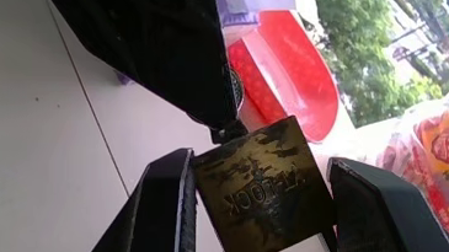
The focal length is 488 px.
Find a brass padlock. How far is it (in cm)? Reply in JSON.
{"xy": [266, 192], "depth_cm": 10.0}
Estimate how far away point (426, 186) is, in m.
0.330
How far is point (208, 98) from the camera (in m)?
0.098
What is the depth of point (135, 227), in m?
0.073
